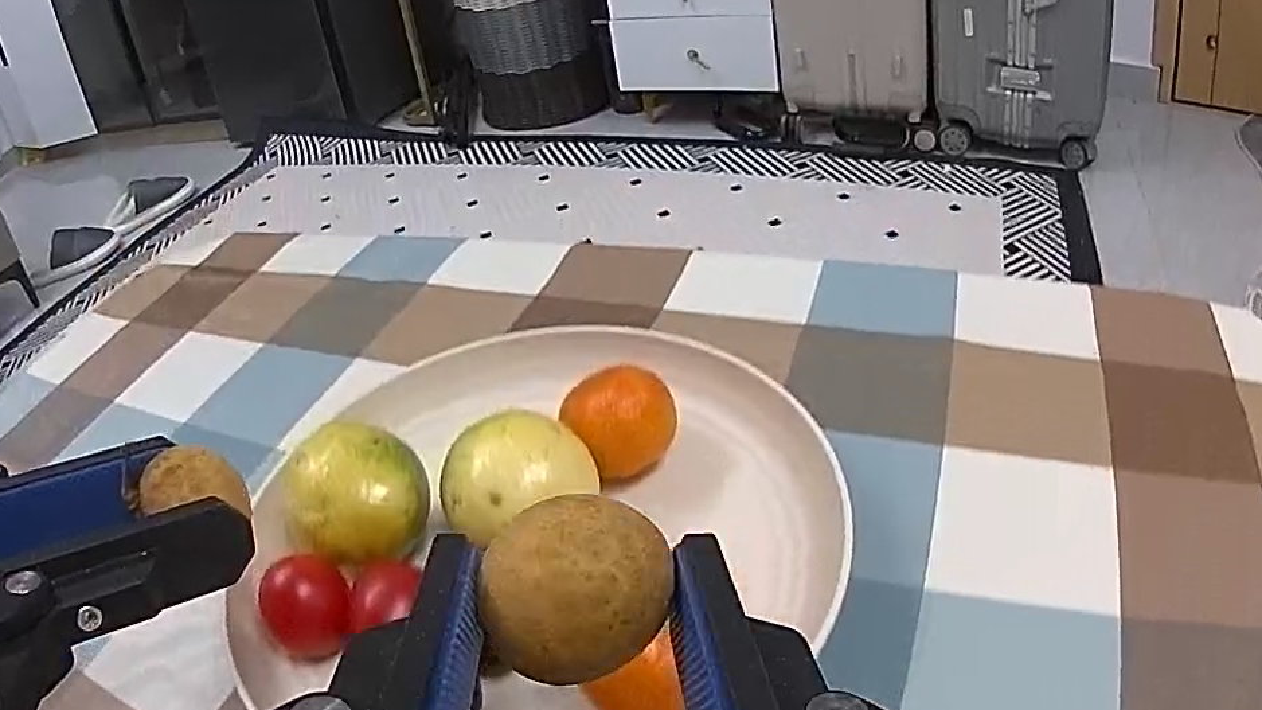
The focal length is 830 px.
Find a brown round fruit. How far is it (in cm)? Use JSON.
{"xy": [574, 578], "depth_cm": 11.6}
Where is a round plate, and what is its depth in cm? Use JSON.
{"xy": [753, 475], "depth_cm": 30.5}
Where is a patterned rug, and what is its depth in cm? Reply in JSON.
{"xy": [977, 214], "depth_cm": 147.5}
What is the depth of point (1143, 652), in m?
0.211
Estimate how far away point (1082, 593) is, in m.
0.236
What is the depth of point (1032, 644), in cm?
22.7
